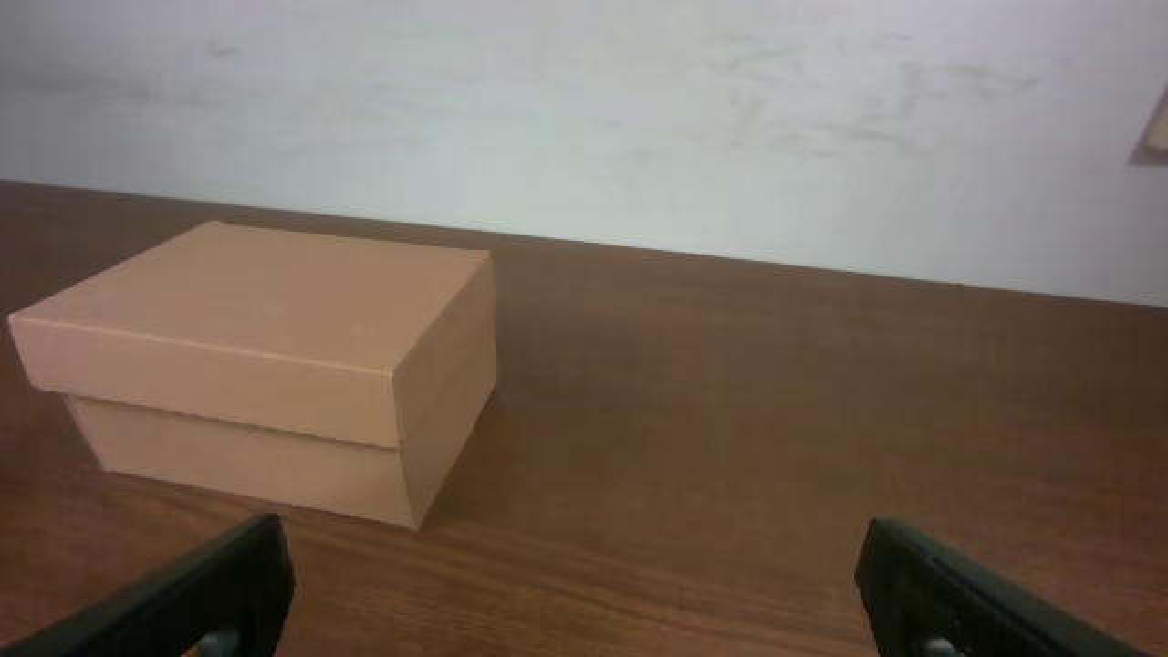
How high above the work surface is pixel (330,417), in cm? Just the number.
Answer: 7.5
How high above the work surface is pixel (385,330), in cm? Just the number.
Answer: 10.3
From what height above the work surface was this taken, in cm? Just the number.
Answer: 25.2
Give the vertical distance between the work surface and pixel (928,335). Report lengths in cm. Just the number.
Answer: 0.0
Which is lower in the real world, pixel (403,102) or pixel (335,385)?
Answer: pixel (335,385)
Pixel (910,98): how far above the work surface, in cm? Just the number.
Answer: 16.6
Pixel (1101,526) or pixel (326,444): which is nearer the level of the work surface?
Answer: pixel (1101,526)
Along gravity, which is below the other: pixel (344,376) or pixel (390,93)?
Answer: pixel (344,376)
